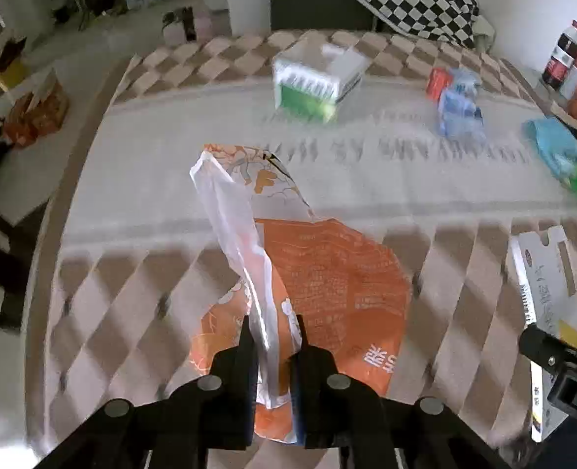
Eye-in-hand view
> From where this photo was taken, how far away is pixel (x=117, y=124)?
0.420m.
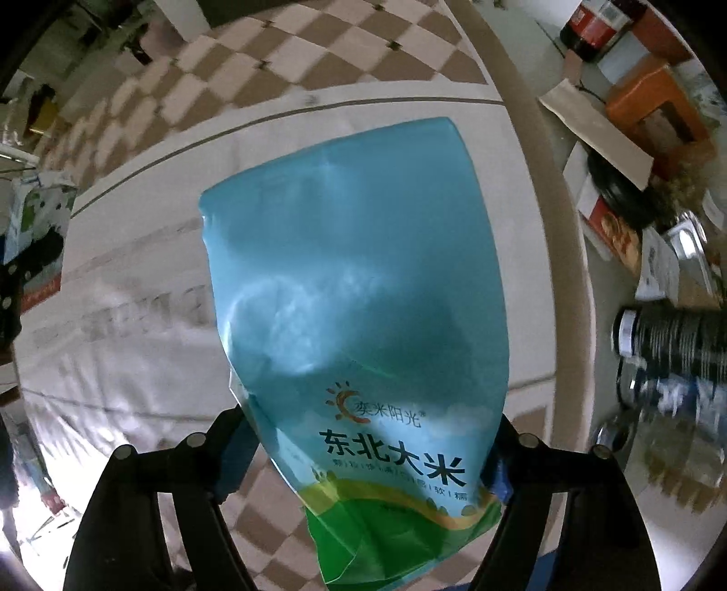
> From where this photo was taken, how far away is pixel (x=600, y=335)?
0.178m.
